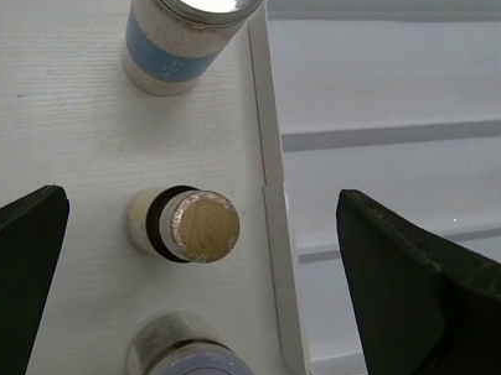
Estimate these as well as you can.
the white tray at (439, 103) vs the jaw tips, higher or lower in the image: Higher
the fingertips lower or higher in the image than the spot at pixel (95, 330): Higher
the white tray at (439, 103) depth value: 397mm
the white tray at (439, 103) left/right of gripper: Right
